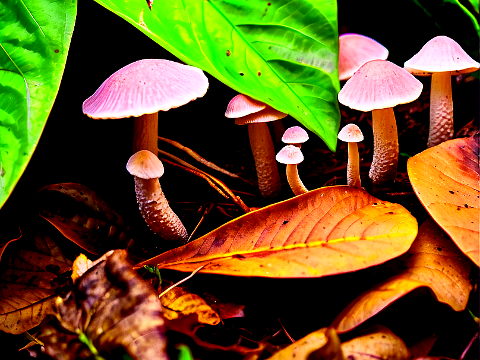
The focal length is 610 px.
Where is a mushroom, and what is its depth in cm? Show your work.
Position in the image: (145, 95)
Edges: (88, 116), (204, 74)
Size in pixels = √((204 - 88)² + (116 - 74)²) = 123 px
True size ≈ 3.0 cm
Distance = focal length · true size / size in pixels = 610 · 3.0 / 123 = 14.9 cm
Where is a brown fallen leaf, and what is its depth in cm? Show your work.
Position in the image: (301, 238)
Edges: (137, 267), (415, 221)
Size in pixels = √((415 - 137)² + (267 - 221)²) = 282 px
True size ≈ 6.5 cm
Distance = focal length · true size / size in pixels = 610 · 6.5 / 282 = 14.1 cm
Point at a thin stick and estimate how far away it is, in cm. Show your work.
Position in the image: (204, 160)
Edges: (158, 135), (255, 185)
Size in pixels = √((255 - 158)² + (185 - 135)²) = 109 px
True size ≈ 3.2 cm
Distance = focal length · true size / size in pixels = 610 · 3.2 / 109 = 17.9 cm
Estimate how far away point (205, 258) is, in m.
0.143
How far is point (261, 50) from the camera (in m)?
0.155
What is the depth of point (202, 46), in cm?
15.3
